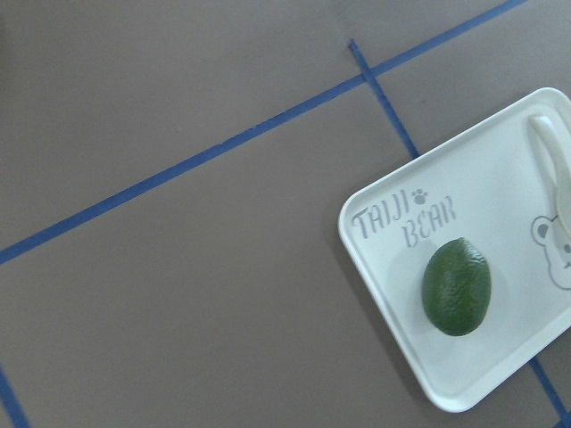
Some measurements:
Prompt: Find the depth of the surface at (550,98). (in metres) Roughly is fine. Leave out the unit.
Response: 0.46

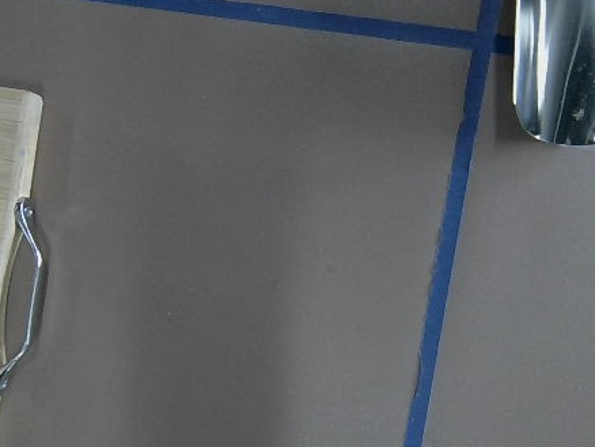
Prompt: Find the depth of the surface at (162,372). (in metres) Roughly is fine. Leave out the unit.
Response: 0.37

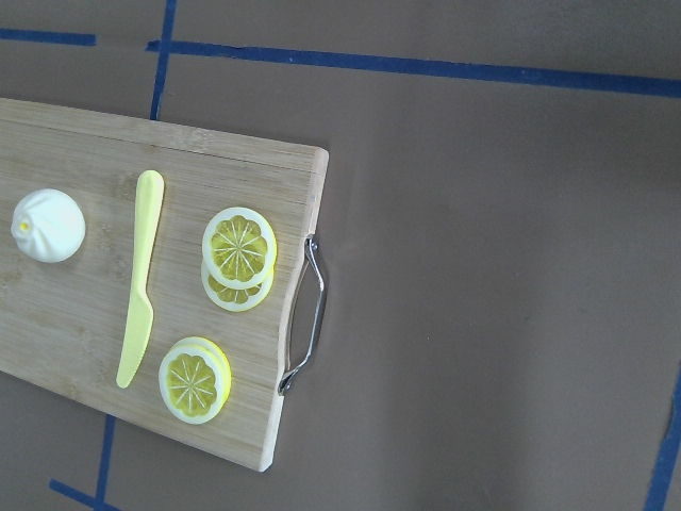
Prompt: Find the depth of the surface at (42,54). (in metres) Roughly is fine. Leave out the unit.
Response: 0.43

